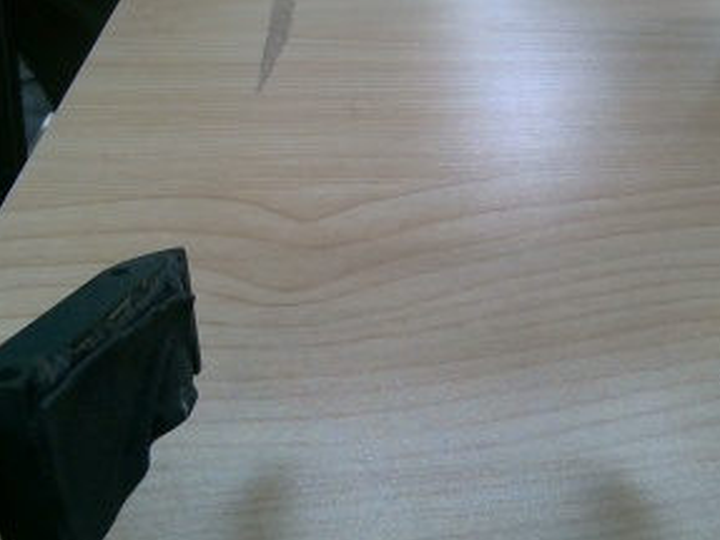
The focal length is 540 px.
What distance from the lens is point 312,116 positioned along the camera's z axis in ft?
0.619

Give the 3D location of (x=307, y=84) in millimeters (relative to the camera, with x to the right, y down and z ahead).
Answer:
(-19, -69, 201)

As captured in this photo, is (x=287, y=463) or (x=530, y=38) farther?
(x=530, y=38)

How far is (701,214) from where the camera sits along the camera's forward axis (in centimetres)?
15.2

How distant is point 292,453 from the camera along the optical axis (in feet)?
0.382

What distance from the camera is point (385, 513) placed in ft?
0.353

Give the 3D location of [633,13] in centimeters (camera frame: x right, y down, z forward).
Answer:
(12.1, -11.3, 22.7)

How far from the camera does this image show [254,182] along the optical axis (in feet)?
0.555

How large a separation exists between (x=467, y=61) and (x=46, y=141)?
15.1 cm

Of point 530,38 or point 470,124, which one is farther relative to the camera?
point 530,38

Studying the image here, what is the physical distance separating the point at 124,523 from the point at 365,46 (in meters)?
0.181

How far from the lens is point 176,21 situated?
233 millimetres

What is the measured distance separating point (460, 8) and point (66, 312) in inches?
8.60

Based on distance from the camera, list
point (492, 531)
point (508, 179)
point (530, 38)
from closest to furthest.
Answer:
point (492, 531) < point (508, 179) < point (530, 38)

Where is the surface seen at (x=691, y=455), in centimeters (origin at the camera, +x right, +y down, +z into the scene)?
(7.0, 4.0, 11.0)

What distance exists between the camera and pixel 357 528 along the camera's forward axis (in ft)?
0.349

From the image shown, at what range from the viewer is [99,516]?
0.070 m

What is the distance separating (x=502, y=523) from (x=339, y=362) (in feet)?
0.161

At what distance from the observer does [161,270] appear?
3.22 inches

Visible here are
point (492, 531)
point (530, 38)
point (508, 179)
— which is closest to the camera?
point (492, 531)

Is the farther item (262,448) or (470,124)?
(470,124)

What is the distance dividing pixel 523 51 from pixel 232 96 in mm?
114

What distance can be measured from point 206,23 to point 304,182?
0.110m
